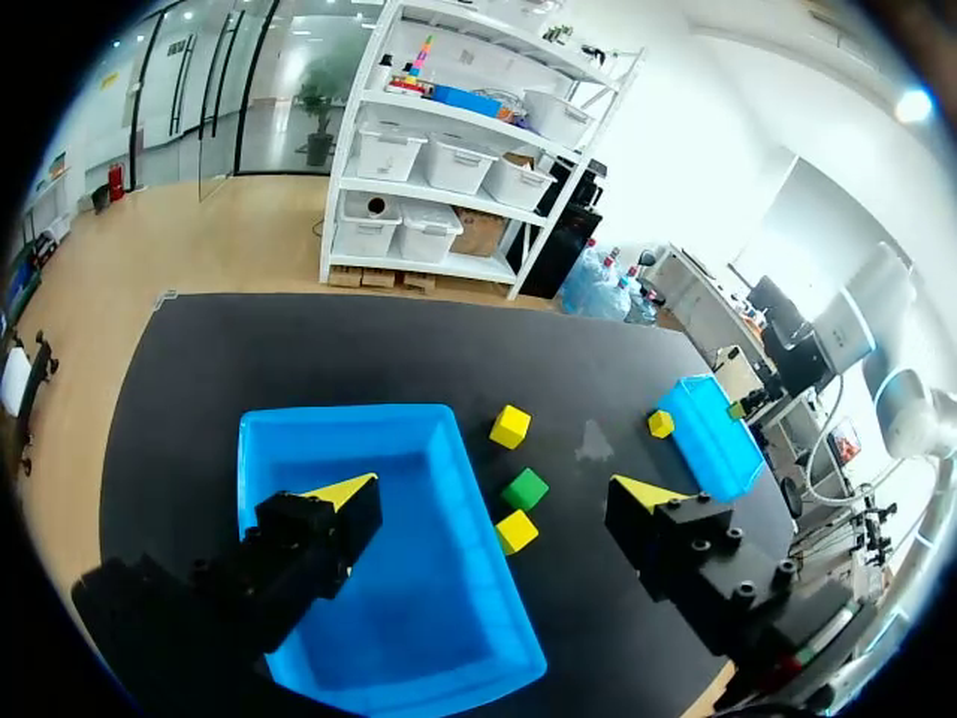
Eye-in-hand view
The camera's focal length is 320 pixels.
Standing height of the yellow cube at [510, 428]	29mm
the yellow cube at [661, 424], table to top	29mm
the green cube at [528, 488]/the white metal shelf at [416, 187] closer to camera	the green cube
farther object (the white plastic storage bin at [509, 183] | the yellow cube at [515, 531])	the white plastic storage bin
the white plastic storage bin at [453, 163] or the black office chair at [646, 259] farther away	the black office chair
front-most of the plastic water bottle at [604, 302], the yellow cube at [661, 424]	the yellow cube
